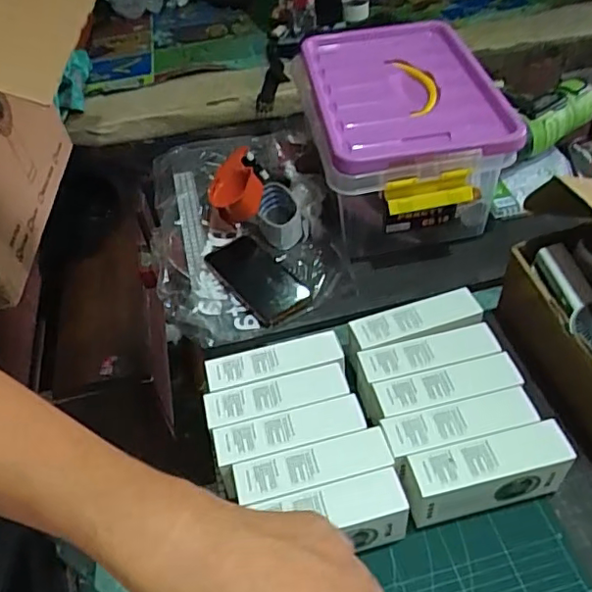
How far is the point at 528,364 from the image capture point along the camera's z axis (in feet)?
2.333

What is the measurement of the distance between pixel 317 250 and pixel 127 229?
0.870 meters

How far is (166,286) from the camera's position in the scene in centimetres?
77.9

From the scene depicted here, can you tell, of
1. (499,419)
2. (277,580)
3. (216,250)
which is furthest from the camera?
(216,250)

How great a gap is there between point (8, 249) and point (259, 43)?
1.042 meters

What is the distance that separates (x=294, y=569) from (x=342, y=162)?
517 millimetres

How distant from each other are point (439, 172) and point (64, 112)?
1.175 m

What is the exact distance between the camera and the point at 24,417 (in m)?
0.305

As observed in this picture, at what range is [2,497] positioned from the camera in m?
0.281

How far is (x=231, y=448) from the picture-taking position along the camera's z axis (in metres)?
0.541

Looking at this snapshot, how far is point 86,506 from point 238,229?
63.9 centimetres

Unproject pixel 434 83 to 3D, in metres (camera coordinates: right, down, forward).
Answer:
(0.191, -0.292, 0.792)

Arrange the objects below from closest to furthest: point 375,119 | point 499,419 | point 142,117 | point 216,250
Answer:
point 499,419, point 375,119, point 216,250, point 142,117

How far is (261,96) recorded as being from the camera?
58.31 inches

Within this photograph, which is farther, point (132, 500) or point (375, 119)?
point (375, 119)

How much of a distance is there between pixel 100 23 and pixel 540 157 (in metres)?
1.495

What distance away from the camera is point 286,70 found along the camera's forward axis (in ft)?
5.023

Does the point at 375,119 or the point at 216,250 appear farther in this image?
the point at 216,250

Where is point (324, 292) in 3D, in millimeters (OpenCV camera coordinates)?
(39, -5, 767)

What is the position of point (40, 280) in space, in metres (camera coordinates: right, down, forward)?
(-0.666, -0.040, 1.500)

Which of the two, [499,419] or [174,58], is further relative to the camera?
[174,58]

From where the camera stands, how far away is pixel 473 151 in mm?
691

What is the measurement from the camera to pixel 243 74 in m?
1.601
